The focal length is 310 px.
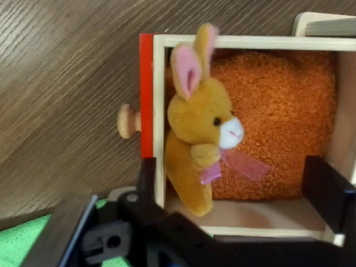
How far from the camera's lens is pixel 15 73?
0.23 metres

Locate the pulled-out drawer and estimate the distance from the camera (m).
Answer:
(269, 43), 0.153 m

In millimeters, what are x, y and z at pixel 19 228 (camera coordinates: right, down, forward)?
(-138, 83, 269)

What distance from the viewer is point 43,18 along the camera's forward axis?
22.4 centimetres

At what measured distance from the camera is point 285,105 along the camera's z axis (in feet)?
0.63

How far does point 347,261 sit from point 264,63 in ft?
0.44

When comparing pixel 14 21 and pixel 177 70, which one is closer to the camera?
pixel 177 70

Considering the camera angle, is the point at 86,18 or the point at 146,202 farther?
the point at 86,18

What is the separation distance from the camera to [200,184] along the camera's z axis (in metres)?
0.16

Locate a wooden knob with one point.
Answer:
[127, 120]

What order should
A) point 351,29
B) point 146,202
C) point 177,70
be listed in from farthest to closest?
point 351,29 → point 177,70 → point 146,202

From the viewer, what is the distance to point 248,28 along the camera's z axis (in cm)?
23.4

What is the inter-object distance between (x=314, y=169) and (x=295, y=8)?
0.14 metres

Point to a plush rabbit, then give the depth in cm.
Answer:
[202,115], 15.3 cm

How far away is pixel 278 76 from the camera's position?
188 mm

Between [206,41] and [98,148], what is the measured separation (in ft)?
0.48

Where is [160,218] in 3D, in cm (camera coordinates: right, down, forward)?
(-0.6, 2.7, 9.8)

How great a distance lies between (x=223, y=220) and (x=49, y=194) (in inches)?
6.19

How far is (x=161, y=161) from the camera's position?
16.8 centimetres

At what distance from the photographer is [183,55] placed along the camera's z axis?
142mm
